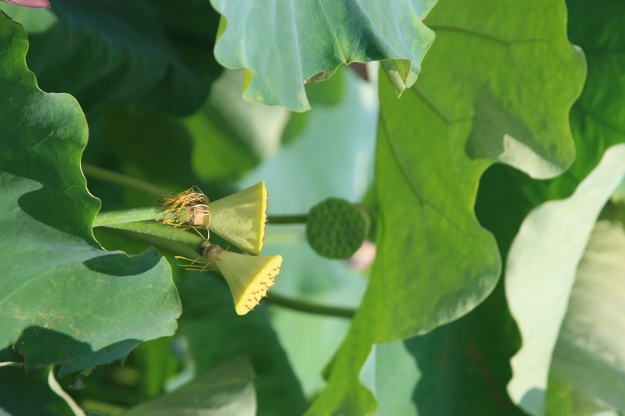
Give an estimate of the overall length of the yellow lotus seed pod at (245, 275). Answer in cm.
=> 4.5 cm.
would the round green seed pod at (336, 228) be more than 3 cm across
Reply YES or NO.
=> YES.
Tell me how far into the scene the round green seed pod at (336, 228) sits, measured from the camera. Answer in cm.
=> 90.2 cm.
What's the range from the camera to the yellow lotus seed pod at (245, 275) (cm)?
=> 63.4 cm.
